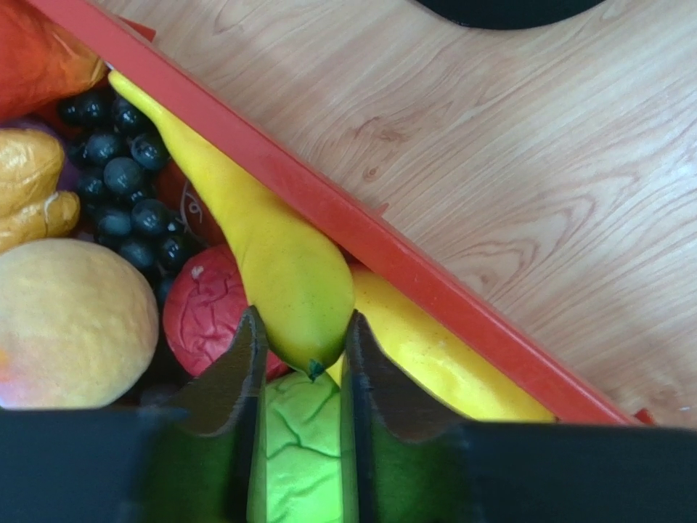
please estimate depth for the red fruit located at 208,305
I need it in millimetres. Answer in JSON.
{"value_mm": 188}
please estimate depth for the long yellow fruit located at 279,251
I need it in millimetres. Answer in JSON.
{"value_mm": 140}
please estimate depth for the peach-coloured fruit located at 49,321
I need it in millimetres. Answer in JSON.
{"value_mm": 162}
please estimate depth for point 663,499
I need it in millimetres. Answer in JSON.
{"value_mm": 31}
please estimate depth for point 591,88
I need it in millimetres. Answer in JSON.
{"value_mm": 200}
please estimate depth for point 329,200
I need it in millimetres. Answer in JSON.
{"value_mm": 155}
